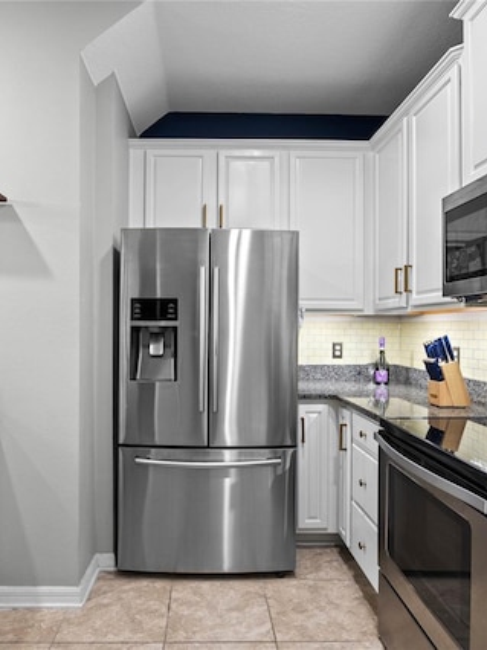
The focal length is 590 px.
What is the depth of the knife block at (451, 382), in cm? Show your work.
Endpoints: (453, 361), (453, 408)
Actual size ≈ 21.3 cm
Size in pixels = 408 - 361 = 47 px
Depth = focal length * actual size / size in pixels = 590 * 21.3 / 47 = 267.4 cm
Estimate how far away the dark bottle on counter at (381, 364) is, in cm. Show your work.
Endpoints: (381, 336), (381, 385)
Actual size ≈ 30.6 cm
Size in pixels = 385 - 336 = 49 px
Depth = focal length * actual size / size in pixels = 590 * 30.6 / 49 = 368.4 cm
